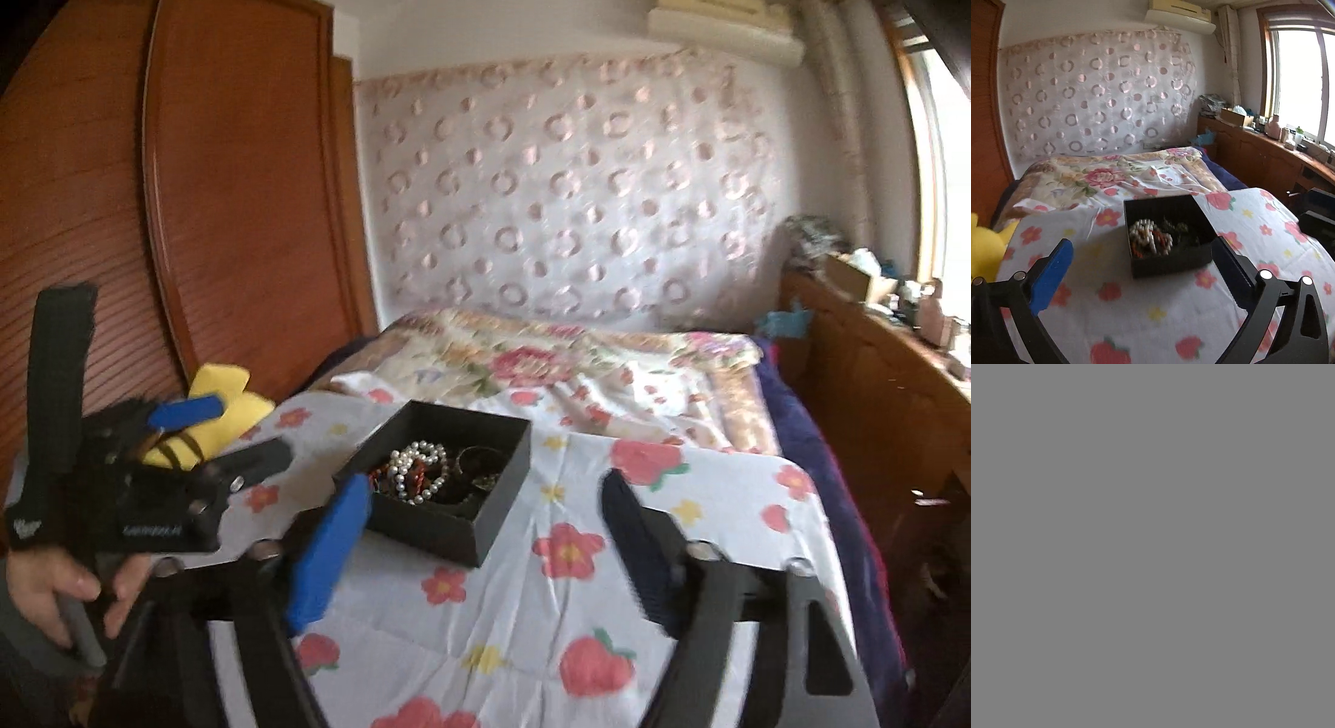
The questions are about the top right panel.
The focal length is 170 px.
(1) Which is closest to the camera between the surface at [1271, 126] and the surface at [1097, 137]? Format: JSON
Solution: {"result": "surface at [1271, 126]"}
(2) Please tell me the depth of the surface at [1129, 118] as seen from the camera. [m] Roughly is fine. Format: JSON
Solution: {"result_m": 1.9}
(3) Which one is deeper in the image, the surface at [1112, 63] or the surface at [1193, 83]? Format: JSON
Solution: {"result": "surface at [1193, 83]"}
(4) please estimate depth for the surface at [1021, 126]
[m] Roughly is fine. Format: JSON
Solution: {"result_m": 1.5}
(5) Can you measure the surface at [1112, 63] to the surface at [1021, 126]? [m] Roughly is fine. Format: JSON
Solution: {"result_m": 1.2}
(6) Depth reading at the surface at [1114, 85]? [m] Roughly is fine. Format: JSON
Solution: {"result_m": 1.7}
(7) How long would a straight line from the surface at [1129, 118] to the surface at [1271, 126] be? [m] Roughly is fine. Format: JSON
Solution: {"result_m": 1.5}
